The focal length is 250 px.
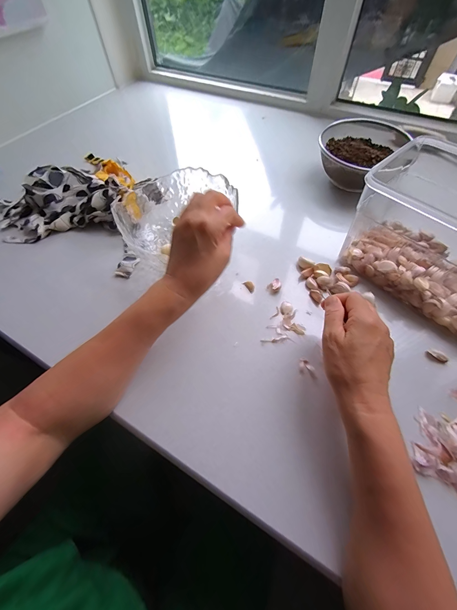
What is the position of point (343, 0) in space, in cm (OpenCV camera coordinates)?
(25.0, -66.0, 54.8)

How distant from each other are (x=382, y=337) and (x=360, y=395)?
0.067 m

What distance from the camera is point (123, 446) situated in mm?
441

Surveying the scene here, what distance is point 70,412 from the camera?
273mm

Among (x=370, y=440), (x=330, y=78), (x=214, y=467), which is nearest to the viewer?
(x=370, y=440)

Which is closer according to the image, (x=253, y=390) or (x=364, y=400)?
(x=364, y=400)

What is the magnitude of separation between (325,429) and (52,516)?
41.4 cm

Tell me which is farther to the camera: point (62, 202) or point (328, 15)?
point (328, 15)

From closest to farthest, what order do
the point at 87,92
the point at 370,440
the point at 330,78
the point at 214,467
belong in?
the point at 370,440
the point at 214,467
the point at 330,78
the point at 87,92

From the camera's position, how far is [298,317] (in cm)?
37.7

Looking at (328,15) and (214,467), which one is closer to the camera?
(214,467)

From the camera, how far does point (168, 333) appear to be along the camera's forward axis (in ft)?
1.183

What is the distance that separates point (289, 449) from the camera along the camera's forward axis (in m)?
0.291

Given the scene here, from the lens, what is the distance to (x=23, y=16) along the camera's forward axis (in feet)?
1.918

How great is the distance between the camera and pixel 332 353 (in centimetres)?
26.3

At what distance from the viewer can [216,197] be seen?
31.2 centimetres

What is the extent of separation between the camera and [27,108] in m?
0.679

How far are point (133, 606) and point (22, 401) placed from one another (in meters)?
0.271

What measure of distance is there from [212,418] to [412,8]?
1562 mm

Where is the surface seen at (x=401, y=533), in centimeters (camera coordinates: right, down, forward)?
(13.7, 18.0, 20.0)

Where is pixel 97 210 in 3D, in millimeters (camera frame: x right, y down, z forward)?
(-238, -173, 461)

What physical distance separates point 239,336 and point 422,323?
0.278 m

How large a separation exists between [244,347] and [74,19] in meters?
0.975
